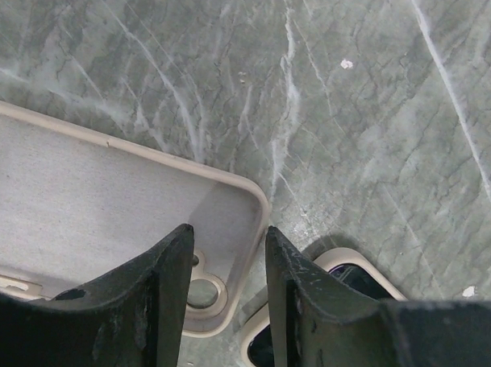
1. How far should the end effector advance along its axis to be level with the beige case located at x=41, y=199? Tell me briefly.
Close to 0.8 cm.
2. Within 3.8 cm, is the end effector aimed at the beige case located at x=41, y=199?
no
